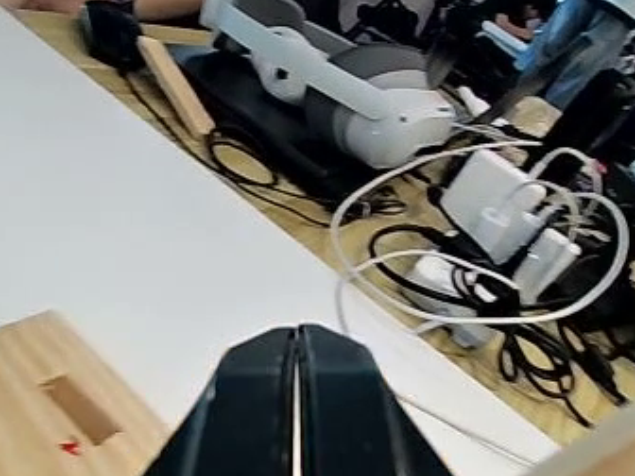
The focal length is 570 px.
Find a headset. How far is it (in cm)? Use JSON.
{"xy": [369, 101], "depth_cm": 53.4}
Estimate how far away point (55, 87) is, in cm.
45.6
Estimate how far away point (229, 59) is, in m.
0.649
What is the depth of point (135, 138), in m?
0.454
